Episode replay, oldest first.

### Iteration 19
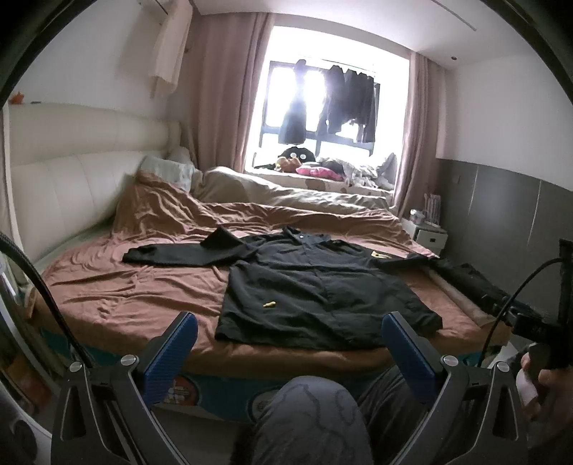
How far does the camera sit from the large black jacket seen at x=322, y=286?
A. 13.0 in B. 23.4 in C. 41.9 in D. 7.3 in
B
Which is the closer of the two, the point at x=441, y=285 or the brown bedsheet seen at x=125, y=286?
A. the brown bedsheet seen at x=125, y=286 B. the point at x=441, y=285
A
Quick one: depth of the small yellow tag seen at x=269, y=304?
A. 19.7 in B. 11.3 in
A
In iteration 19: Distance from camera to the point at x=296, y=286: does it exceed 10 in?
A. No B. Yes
B
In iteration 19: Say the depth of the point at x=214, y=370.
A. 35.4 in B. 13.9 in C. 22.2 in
B

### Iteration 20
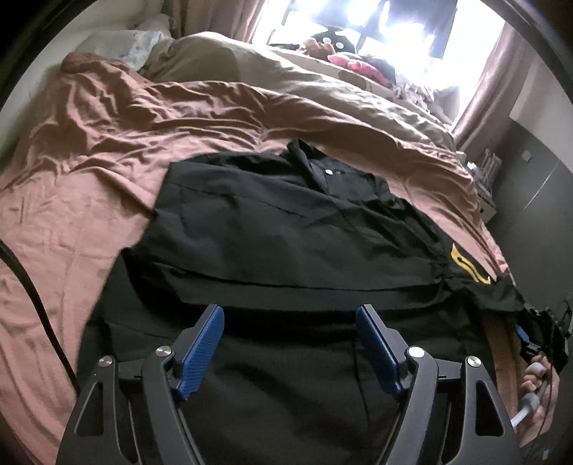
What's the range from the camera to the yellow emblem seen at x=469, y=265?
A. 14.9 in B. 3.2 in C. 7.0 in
A
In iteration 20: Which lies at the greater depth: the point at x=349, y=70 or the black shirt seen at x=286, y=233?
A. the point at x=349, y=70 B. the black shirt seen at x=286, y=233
A
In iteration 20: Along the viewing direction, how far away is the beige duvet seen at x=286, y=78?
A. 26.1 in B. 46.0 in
A
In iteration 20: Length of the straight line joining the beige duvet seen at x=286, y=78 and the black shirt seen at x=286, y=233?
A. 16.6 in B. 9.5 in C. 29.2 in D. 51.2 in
C
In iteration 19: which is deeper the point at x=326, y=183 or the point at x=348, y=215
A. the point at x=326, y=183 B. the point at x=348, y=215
A
